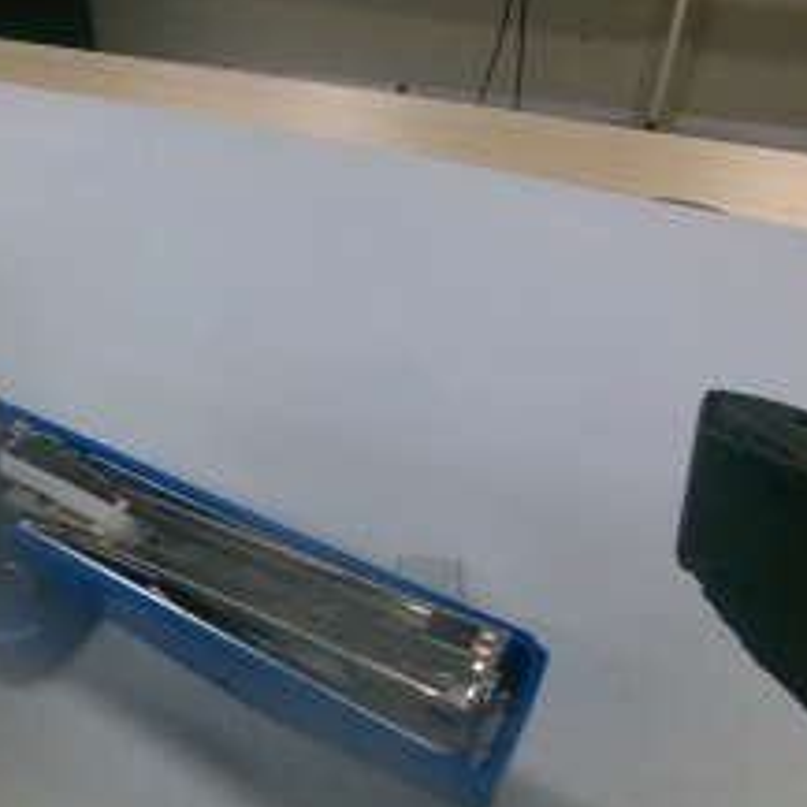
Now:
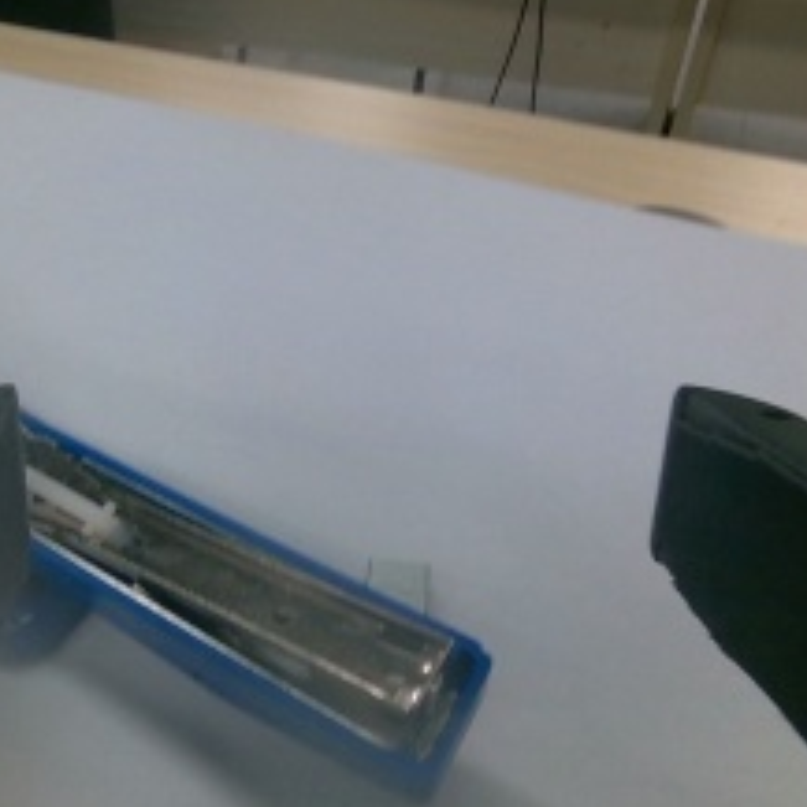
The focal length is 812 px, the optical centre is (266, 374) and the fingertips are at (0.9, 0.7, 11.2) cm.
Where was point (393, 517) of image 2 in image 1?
[418, 512]
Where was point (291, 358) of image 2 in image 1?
[299, 354]
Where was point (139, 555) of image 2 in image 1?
[155, 555]
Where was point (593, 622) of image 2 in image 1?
[636, 617]
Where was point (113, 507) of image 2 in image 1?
[125, 505]
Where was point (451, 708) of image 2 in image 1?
[504, 708]
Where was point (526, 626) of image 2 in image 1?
[565, 622]
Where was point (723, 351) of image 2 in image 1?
[737, 343]
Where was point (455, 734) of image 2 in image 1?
[513, 735]
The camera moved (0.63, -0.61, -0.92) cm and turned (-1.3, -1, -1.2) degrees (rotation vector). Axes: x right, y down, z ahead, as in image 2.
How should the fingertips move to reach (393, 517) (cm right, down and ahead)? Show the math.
Match in image 1: (418, 512)
Lens distortion: small
With the camera's turn undone = (418, 512) rotated by (1.3, 1, 1.2) degrees = (429, 497)
Shift in x = 429 - 393 = 36 px
Pixels from centre = 429 - 266 = 163 px
Depth = (focal length * move right - pixels from centre * move ahead) / shift = (812 * 0.63 - 163 * (-0.92)) / 36 = (511.56 - (-149.96)) / 36 = 661.52 / 36 = 18.4 cm
Right of the camera = (x - centre x) * depth / focal length = (393 - 266) * 18.4 / 812 = 2.9 cm
Down from the camera = (y - centre y) * depth / focal length = (517 - 374) * 18.4 / 812 = 3.2 cm
From the fingertips = (right, down, depth) - fingertips = (2.9, 3.2, 18.4) - (0.9, 0.7, 11.2) = (2.0, 2.5, 7.2) cm
Would closing now pinch that exact spot? no
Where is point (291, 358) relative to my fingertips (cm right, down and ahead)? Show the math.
Match in image 1: (299, 354)
Lens distortion: small
With the camera's turn undone = (299, 354) rotated by (1.3, 1, 1.2) degrees = (314, 336)
Shift in x = 314 - 291 = 23 px
Pixels from centre = 314 - 266 = 48 px
Depth = (focal length * move right - pixels from centre * move ahead) / shift = (812 * 0.63 - 48 * (-0.92)) / 23 = (511.56 - (-44.16)) / 23 = 555.72 / 23 = 24.2 cm
Right of the camera = (x - centre x) * depth / focal length = (291 - 266) * 24.2 / 812 = 0.7 cm
Down from the camera = (y - centre y) * depth / focal length = (358 - 374) * 24.2 / 812 = -0.5 cm
From the fingertips = (right, down, depth) - fingertips = (0.7, -0.5, 24.2) - (0.9, 0.7, 11.2) = (-0.2, -1.2, 13.0) cm
Would closing now pinch that exact spot? no
